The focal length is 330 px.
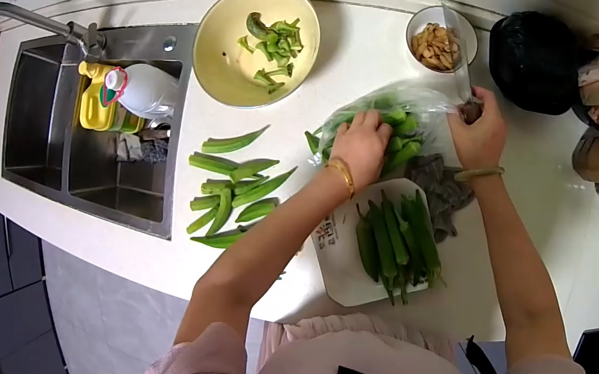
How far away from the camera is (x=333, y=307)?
51.0cm

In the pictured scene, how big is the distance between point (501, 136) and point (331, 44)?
0.325m

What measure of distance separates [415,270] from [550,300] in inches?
9.37

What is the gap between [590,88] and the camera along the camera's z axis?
0.384 meters

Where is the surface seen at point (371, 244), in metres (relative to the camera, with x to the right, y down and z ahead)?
(0.112, 0.091, 0.500)

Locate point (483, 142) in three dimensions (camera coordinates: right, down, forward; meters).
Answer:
(0.219, -0.053, 0.345)

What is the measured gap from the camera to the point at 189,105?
57.4 centimetres

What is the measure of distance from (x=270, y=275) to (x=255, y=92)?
0.979 feet

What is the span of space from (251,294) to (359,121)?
0.271 metres

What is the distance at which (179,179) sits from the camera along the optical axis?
58.3cm

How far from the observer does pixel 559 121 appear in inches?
18.08

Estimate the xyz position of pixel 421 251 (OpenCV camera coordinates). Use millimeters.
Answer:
(181, 100, 465)

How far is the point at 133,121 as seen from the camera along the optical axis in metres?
0.751

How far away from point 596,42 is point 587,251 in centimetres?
42.2

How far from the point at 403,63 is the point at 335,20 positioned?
14.0 cm

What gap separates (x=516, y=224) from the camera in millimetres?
315

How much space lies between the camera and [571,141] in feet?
1.500

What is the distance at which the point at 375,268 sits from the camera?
51.3 centimetres
